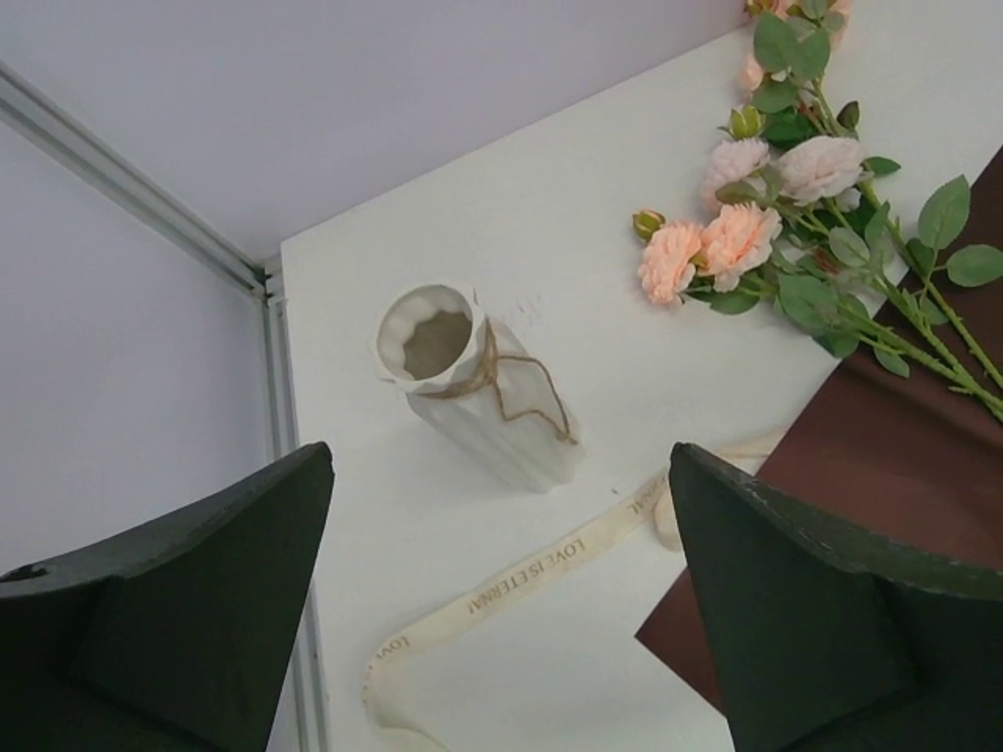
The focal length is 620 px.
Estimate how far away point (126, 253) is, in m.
0.60
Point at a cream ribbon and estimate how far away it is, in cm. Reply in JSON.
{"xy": [590, 541], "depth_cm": 50.2}
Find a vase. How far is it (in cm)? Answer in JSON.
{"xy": [472, 383], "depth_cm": 34.2}
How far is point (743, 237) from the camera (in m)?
0.49
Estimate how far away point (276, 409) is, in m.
0.70
